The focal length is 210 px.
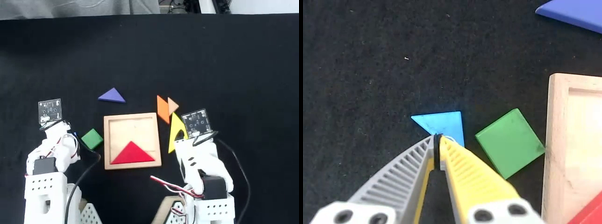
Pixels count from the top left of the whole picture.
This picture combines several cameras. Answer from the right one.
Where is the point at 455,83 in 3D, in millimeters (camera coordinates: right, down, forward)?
(5, -19, 153)

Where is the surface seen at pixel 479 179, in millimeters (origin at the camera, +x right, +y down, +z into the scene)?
(14, 30, 91)

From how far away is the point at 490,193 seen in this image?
8.2cm

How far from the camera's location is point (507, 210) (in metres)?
0.071

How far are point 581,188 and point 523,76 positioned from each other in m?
0.087

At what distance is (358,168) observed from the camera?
145mm

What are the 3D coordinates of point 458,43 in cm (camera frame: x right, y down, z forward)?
(0.8, -4.9, 15.7)

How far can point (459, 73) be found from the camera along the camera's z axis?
154mm

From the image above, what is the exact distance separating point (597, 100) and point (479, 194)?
0.125m

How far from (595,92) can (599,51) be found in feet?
0.109

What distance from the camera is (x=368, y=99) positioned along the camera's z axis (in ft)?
0.494

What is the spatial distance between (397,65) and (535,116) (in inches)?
4.15

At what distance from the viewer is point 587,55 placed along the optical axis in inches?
6.22

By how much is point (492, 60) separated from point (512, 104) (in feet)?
0.117

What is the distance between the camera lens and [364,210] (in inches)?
2.79

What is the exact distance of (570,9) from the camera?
15.4 cm

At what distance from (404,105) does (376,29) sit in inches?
2.37

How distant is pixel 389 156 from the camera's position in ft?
0.480
